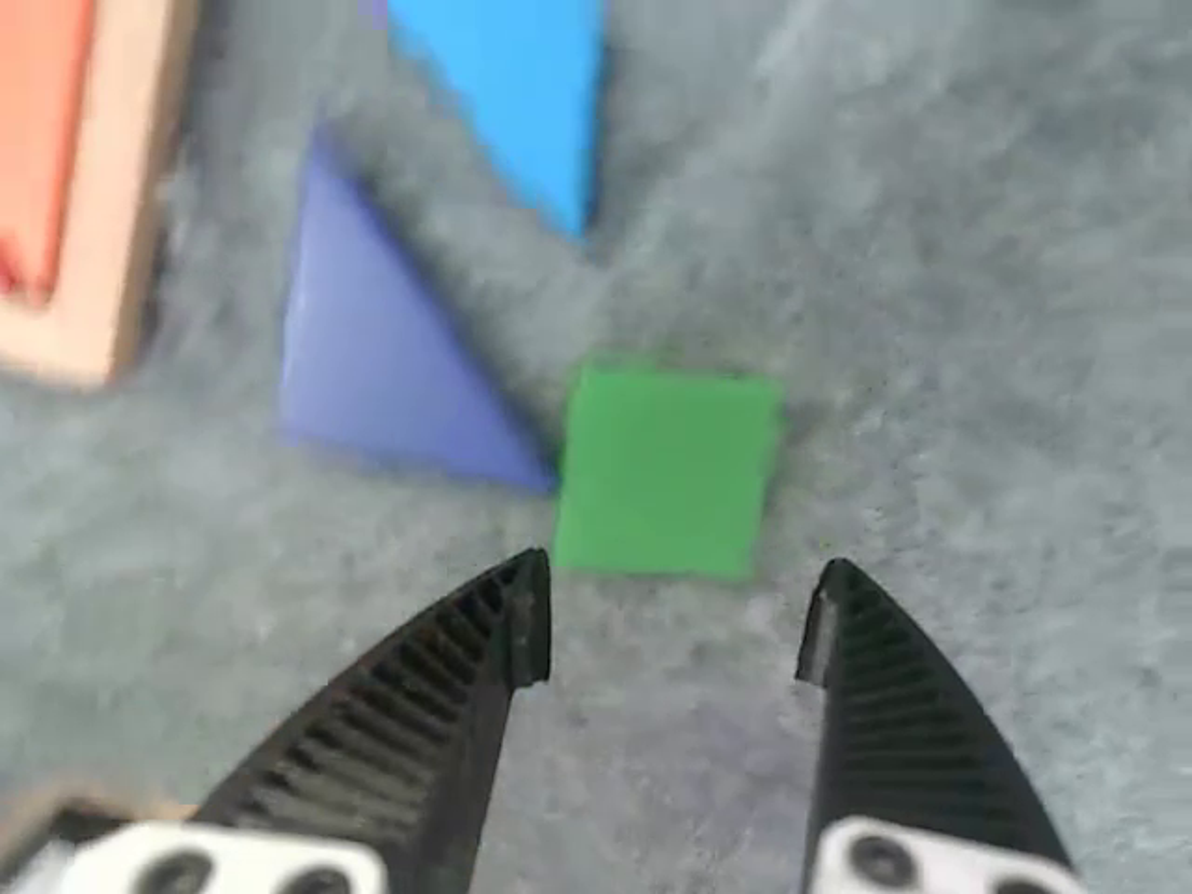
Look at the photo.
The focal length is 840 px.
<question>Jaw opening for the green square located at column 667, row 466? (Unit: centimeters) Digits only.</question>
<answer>3.5</answer>
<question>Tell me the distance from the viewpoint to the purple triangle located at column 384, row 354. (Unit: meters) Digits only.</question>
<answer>0.135</answer>
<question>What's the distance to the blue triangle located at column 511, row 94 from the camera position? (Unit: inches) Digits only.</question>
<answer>5.0</answer>
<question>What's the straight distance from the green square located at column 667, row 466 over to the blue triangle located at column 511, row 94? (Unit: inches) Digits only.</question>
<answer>2.5</answer>
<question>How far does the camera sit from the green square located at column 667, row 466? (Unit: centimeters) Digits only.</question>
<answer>14.1</answer>
